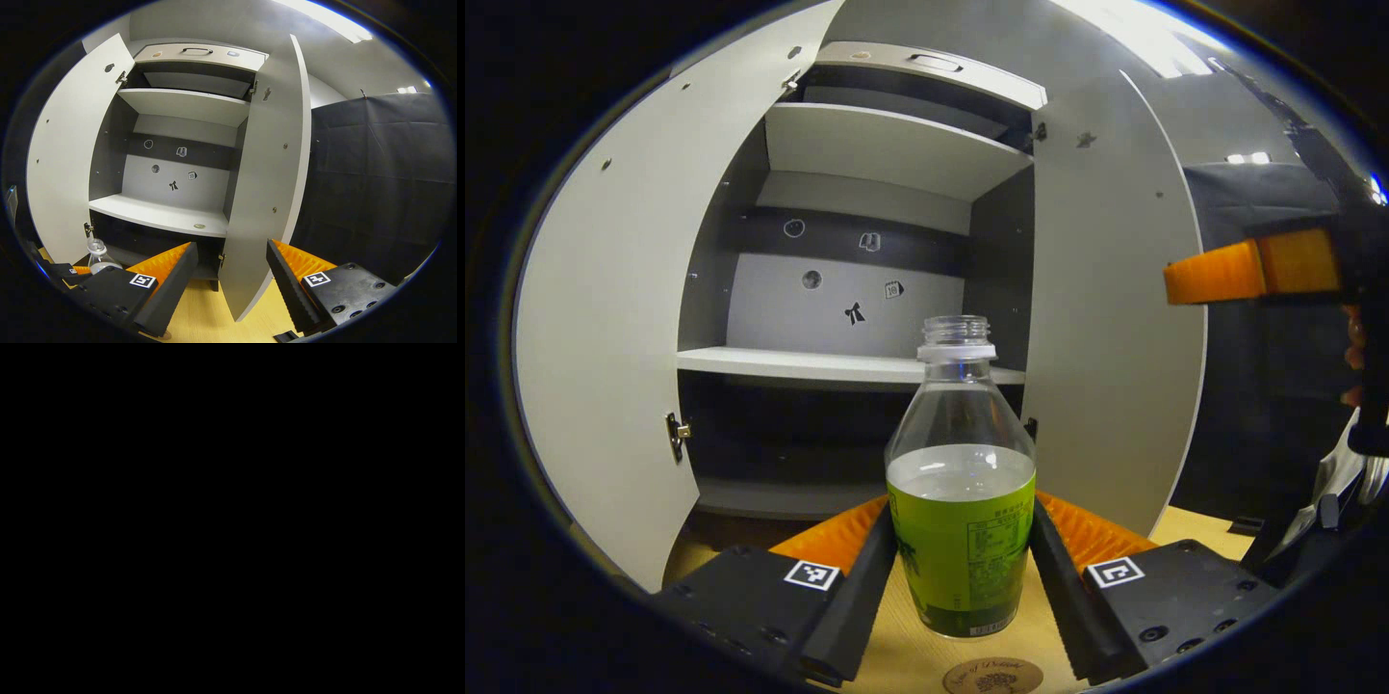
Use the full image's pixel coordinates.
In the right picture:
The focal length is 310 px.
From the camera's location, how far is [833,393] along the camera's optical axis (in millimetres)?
591

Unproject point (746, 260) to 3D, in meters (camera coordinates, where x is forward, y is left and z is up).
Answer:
(0.530, 0.373, 0.200)

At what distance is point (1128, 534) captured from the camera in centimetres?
7.5

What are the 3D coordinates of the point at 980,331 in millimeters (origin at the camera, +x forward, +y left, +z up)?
(115, -20, 7)

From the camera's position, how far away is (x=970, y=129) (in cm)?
56.4

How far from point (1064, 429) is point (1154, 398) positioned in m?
0.137

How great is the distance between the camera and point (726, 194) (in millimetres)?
338

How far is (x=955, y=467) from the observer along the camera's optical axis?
0.323 feet

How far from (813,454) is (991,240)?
589 mm

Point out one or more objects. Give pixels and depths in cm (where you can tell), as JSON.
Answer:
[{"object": "coaster", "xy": [992, 676]}, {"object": "bottle", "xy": [962, 482], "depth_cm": 9.5}, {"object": "cabinet", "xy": [847, 366], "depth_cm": 36.7}, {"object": "desk", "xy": [914, 655]}]

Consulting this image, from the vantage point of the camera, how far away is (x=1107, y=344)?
30.3 centimetres

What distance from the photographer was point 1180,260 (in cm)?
21.6

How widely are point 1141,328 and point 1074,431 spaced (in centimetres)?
16.4

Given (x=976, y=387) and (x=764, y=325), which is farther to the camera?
(x=764, y=325)

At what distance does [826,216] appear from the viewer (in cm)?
58.2

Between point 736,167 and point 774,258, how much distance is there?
247mm

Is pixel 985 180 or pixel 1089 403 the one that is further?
pixel 985 180

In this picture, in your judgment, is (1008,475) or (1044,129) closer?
(1008,475)
